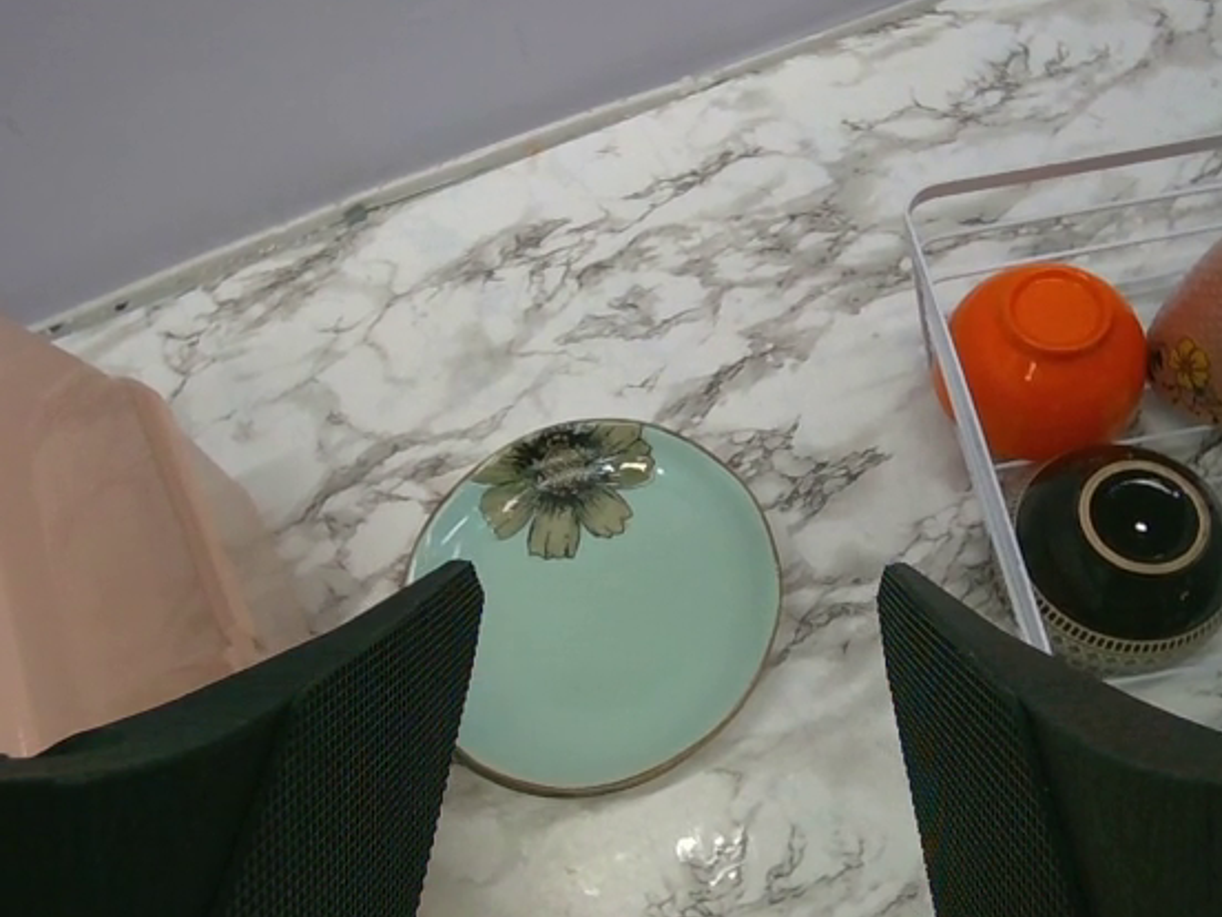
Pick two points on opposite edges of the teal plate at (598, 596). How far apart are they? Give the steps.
Physical size: about 19.8 cm
Edge pixels: (555, 426), (650, 779)
Size in pixels = sqrt((650 - 555)^2 + (779 - 426)^2) = 366 px
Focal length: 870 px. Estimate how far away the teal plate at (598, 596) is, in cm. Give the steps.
Depth = focal length * physical size / size in pixels = 870 * 19.8 / 366 = 47.1 cm
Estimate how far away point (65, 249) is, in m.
0.591
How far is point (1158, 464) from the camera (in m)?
0.383
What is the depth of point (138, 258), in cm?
61.7
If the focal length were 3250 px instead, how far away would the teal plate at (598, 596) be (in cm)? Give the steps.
Depth = focal length * physical size / size in pixels = 3250 * 19.8 / 366 = 175.8 cm
